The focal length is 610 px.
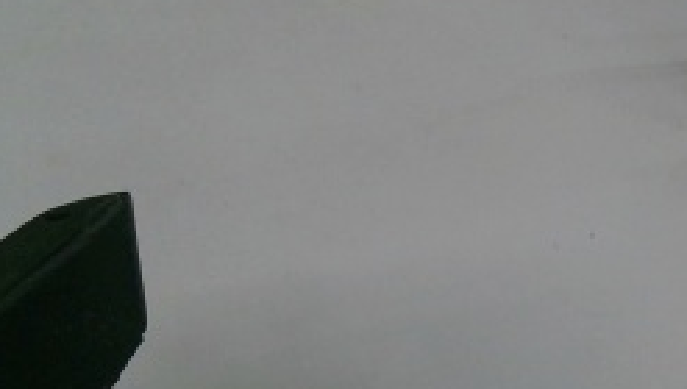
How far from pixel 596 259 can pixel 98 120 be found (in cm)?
18.8

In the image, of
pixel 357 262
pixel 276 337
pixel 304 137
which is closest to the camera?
pixel 276 337

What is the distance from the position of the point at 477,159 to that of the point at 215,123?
0.336 ft

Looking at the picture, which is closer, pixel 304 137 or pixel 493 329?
pixel 493 329

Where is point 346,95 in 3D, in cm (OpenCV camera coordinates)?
(0.2, -4.1, 25.3)

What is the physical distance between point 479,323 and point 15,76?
0.630ft

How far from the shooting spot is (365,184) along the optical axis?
223 millimetres

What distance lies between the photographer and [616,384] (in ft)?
0.596

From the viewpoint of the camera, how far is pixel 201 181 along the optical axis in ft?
0.704

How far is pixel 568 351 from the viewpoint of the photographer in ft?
0.615

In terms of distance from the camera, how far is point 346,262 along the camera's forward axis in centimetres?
20.0

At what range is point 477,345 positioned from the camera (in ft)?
0.609

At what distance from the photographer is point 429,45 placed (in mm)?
284

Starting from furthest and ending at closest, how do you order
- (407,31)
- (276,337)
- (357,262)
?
1. (407,31)
2. (357,262)
3. (276,337)

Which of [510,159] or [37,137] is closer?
[37,137]

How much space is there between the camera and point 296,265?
197 millimetres

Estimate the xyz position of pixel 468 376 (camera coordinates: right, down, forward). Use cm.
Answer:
(3.8, 5.5, 17.9)

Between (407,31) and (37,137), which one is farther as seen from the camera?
(407,31)

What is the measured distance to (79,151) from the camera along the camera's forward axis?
8.54 inches

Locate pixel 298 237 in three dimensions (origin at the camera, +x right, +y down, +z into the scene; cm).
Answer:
(-1.4, 1.5, 20.4)

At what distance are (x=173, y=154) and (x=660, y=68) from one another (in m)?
0.241

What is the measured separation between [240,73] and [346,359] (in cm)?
13.2

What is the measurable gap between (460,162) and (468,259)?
46 millimetres
